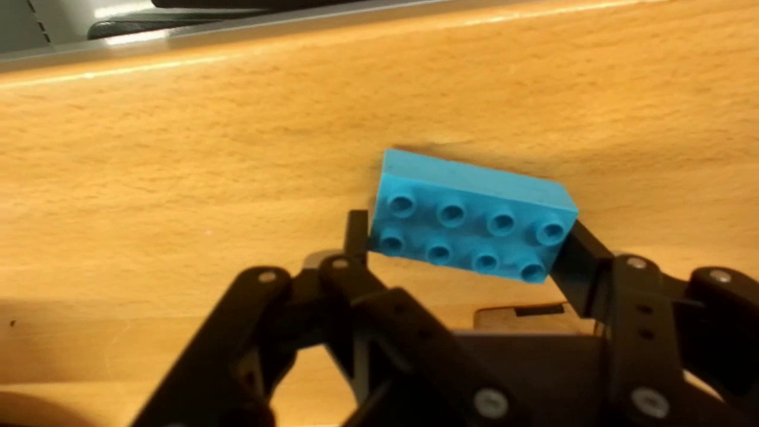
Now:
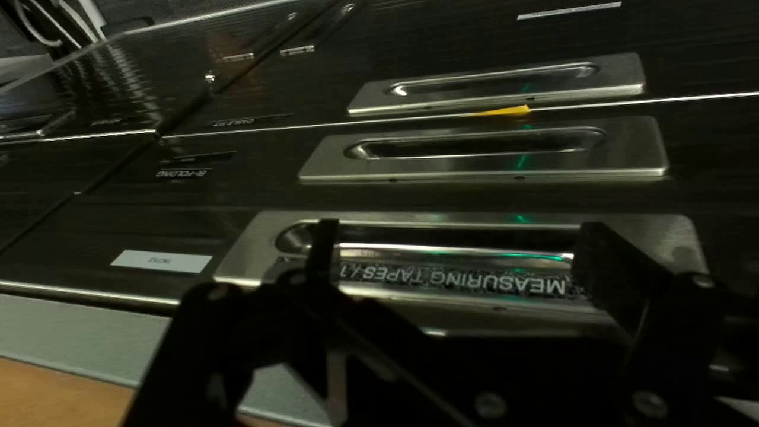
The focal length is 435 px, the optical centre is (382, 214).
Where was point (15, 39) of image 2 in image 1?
out of view
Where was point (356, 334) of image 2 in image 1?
on the gripper
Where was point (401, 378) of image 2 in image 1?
on the gripper
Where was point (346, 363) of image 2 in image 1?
on the gripper
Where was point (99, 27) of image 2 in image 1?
out of view
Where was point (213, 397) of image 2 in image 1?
on the gripper
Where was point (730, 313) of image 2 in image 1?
on the gripper
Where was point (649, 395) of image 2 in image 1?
on the gripper
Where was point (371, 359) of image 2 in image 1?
on the gripper
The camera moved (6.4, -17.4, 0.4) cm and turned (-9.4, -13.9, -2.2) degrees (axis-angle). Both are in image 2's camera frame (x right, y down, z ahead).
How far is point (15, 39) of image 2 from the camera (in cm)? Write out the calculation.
Same point in image 1: out of view, so can't triangulate
Estimated depth ~ 149.7 cm
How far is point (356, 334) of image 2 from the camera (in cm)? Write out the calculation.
Same point in image 1: it moves with the camera, so can't triangulate
Estimated depth ~ 8.6 cm
